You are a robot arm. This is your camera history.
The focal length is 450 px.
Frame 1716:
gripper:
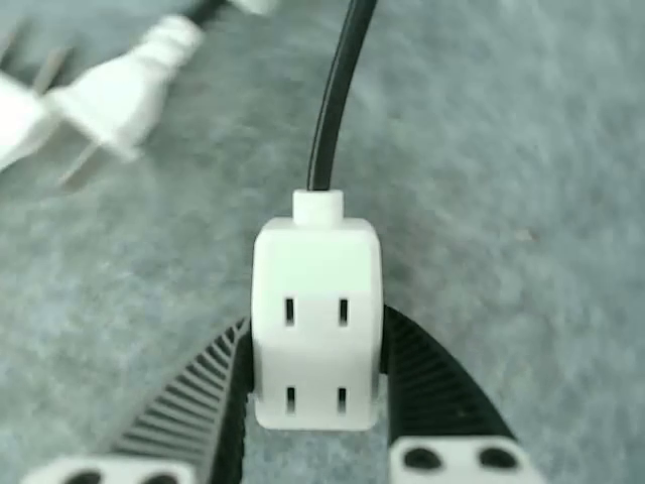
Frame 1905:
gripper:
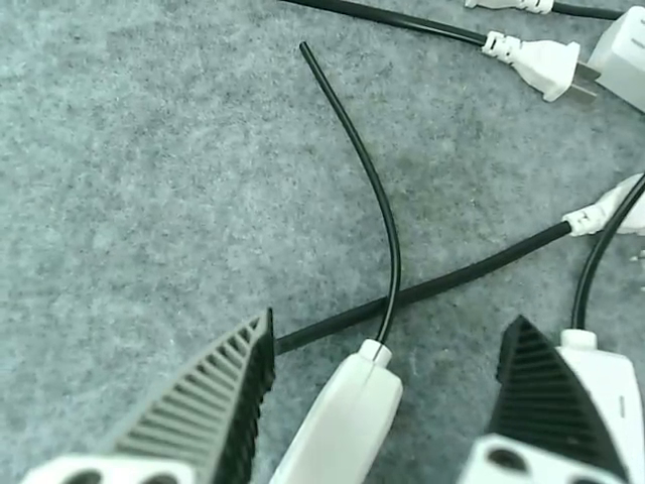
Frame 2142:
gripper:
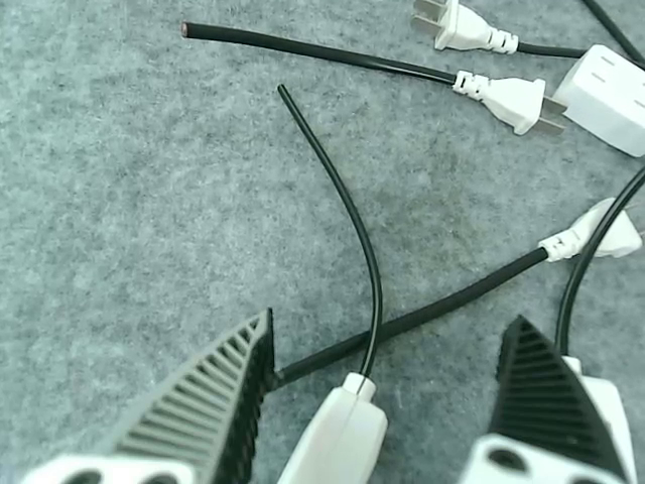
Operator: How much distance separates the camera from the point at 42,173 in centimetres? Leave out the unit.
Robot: 17.2
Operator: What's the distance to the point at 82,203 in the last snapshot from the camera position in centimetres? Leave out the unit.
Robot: 17.0
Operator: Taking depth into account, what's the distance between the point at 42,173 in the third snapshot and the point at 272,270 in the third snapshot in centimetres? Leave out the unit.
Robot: 9.4
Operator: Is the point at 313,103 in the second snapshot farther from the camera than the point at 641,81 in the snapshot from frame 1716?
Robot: yes
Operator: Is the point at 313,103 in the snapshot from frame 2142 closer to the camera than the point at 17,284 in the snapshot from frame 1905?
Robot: no
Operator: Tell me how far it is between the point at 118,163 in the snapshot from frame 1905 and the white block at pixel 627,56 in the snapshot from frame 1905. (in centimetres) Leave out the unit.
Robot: 21.0
